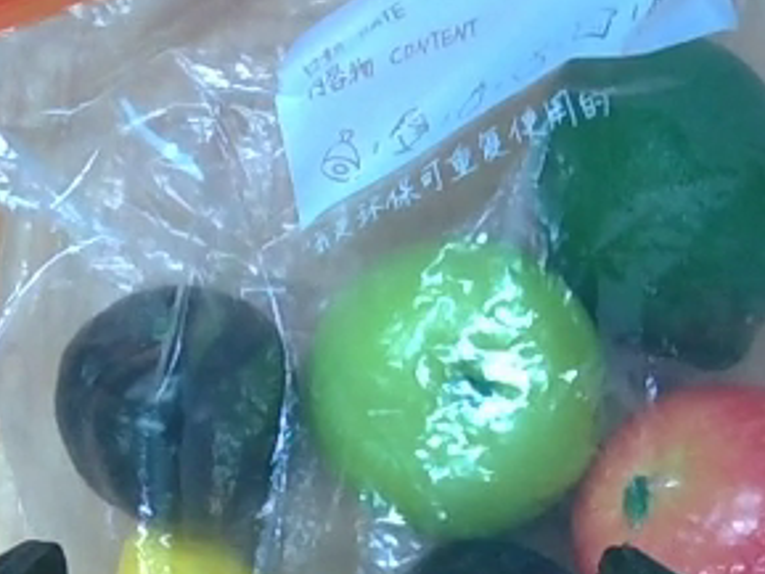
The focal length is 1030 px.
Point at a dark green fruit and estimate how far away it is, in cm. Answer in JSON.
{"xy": [176, 379], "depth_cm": 25.1}
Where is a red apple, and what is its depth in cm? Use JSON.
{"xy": [739, 485], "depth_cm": 23.8}
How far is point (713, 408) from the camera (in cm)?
24.9
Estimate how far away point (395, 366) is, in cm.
24.1
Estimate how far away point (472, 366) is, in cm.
24.0
